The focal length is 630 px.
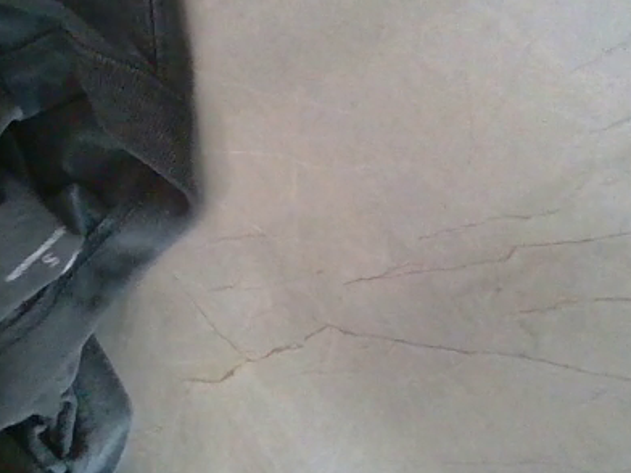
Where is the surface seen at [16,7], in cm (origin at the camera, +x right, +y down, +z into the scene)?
(-9.9, -7.7, 20.5)

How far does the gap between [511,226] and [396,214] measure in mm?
32

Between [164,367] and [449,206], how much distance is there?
0.126 metres

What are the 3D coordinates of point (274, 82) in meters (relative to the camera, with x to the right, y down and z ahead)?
(-0.013, -0.048, 0.201)

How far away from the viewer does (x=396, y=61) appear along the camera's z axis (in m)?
0.183

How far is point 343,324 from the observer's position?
20.0 cm

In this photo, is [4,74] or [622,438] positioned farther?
[4,74]

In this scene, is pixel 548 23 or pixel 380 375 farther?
pixel 380 375

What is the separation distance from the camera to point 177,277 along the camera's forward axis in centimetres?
23.0

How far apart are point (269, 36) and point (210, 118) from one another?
34 mm

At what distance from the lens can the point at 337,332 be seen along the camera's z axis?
202 mm

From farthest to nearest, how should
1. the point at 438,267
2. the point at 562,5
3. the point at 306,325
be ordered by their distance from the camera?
the point at 306,325
the point at 438,267
the point at 562,5

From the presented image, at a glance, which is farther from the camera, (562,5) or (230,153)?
(230,153)

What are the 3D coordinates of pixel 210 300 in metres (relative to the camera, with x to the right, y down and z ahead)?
(-0.038, 0.023, 0.224)

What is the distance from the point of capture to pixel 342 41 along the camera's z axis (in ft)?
0.621

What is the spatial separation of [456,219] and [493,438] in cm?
6.3

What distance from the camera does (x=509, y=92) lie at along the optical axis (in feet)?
0.559

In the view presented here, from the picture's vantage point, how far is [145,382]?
245 mm

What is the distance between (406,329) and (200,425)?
9.4 centimetres

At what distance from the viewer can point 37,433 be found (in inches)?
8.99

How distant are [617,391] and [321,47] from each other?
12.4 centimetres

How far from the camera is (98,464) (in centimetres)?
24.6

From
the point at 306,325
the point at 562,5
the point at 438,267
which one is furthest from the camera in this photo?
the point at 306,325
